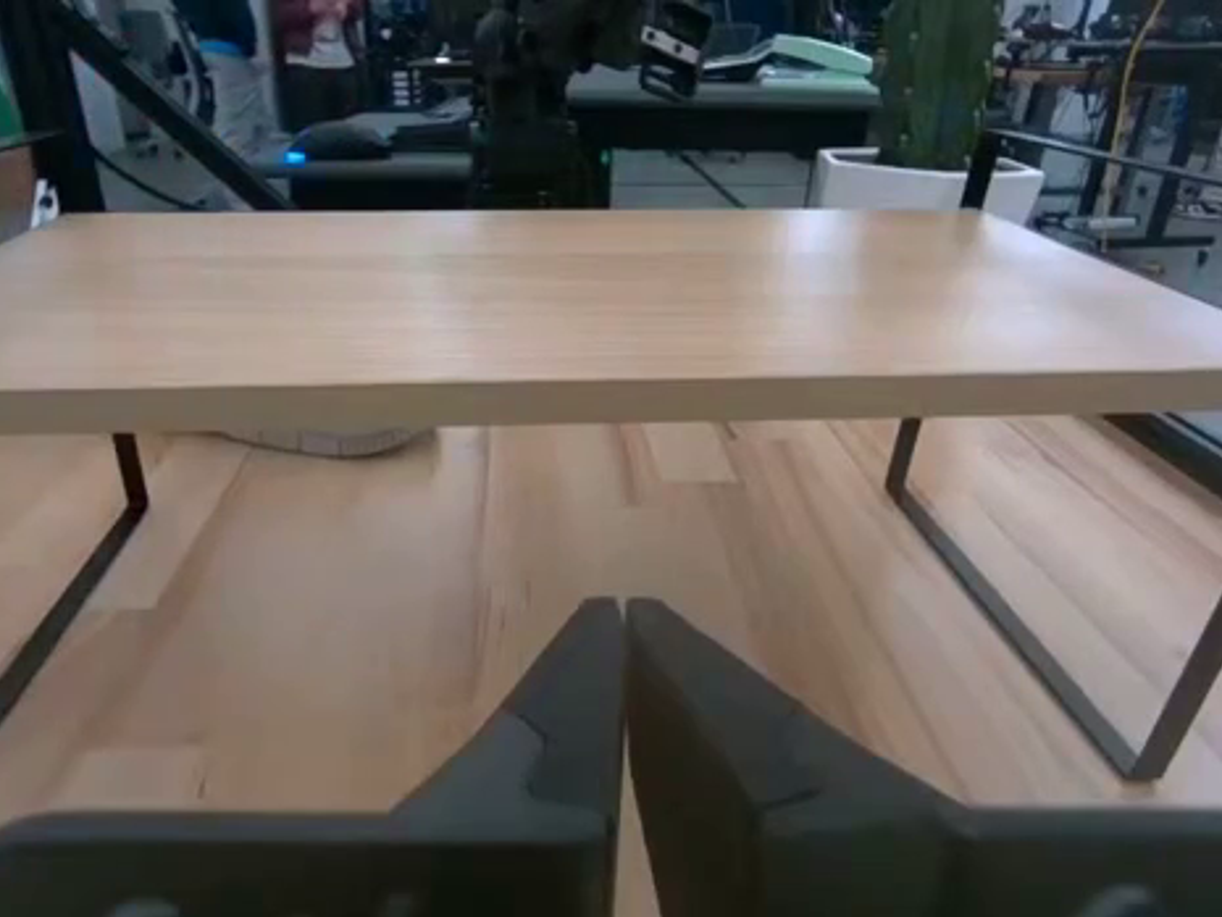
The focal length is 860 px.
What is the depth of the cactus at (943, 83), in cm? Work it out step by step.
Physical size ≈ 6.5 cm
Edges: (879, 77), (986, 87)
Apparent size = √((986 - 879)² + (87 - 77)²) = 107 px
Depth = focal length × physical size / apparent size = 860 × 6.5 / 107 = 52.2 cm
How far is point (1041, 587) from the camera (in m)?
0.384
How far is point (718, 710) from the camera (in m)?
0.074
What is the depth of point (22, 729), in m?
0.303
